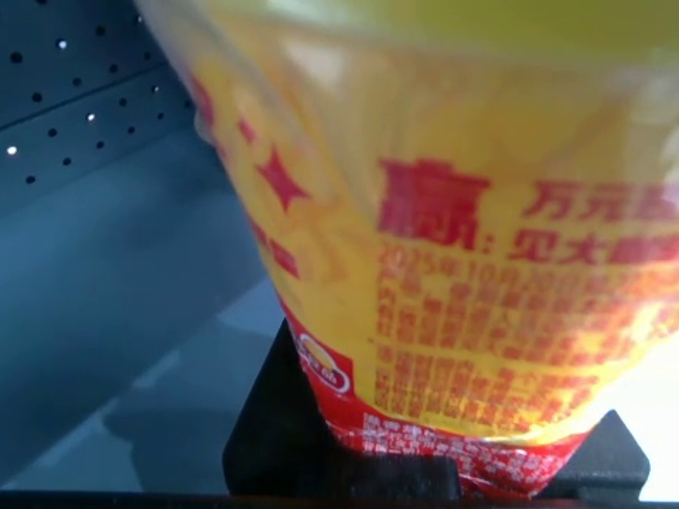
which is deeper the surface at column 269, row 306 or the surface at column 61, row 328
Tell me briefly.
The surface at column 269, row 306, by depth.
How far does the camera sit from the surface at column 159, row 463? Roughly is fine. Tell me briefly.
32cm from the camera.
Estimate the distance from the camera to the surface at column 123, row 478. Roughly is fine. Tell me briefly.
Somewhere near 31cm.
How far is the surface at column 53, row 174 from where the picture was taken? Roughly is fine. Tell me briefly.
It's roughly 33cm from the lens.
Where along the depth axis is the surface at column 58, row 304, counting from the camera? Roughly is fine. Tell me briefly.
I'd say 32cm.
Estimate, in the real 3D scene, the distance from the surface at column 269, row 306 to the surface at column 53, row 174. Roughly is fine. Tell me briefly.
It comes to 17cm.
How far is the surface at column 123, row 478 to the surface at column 47, row 224? Roughly is fine. Tell me briefly.
Close to 18cm.
